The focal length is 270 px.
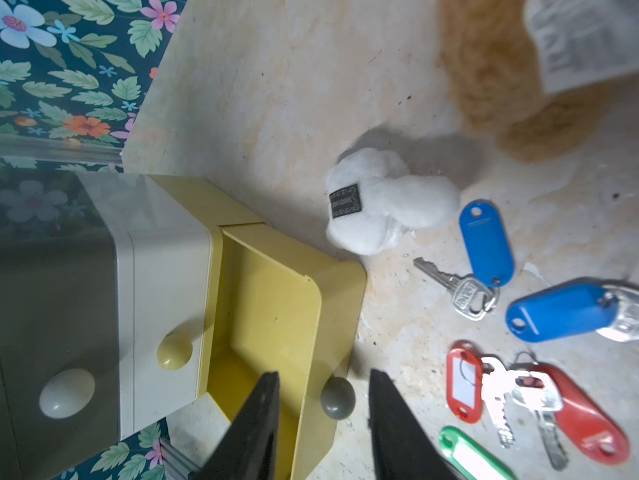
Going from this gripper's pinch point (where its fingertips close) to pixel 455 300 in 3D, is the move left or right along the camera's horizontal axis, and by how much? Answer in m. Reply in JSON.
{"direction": "right", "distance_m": 0.091}

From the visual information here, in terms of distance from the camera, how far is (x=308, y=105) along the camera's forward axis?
0.824 ft

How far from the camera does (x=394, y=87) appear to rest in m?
0.195

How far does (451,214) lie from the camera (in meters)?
0.152

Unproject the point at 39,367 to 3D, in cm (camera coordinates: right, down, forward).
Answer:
(-19.3, 8.1, 18.3)

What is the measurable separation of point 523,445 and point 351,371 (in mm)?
126

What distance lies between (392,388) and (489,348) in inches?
4.82

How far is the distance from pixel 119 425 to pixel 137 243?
6.59 inches

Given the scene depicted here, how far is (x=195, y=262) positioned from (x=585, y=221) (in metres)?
0.267

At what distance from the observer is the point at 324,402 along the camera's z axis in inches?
8.52

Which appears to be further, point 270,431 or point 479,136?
point 479,136

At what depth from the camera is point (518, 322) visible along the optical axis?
0.527ft

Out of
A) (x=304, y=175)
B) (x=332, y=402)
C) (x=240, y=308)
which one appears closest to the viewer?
(x=332, y=402)

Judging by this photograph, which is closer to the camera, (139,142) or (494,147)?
(494,147)

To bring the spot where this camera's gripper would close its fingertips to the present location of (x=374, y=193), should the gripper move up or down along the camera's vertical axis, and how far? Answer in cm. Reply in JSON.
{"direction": "up", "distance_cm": 7.7}

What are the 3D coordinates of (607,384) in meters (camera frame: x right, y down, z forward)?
(0.145, 0.068, 0.139)

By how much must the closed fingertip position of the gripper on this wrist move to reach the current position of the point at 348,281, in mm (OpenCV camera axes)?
(24, -19, 114)

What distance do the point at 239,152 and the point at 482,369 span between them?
0.317 metres

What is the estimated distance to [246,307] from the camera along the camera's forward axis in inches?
13.55

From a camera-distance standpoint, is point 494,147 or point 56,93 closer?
point 494,147

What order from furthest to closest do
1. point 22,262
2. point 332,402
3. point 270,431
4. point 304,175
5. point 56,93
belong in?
point 56,93 → point 304,175 → point 332,402 → point 22,262 → point 270,431

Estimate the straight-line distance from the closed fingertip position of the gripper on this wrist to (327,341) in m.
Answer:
0.111

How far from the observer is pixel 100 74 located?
20.24 inches

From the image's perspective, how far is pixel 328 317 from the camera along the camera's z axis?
0.642 ft

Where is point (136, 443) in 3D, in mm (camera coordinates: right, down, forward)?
(-467, 481, 686)

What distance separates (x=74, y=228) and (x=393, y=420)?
0.790 feet

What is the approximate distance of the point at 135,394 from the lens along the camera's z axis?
24.7cm
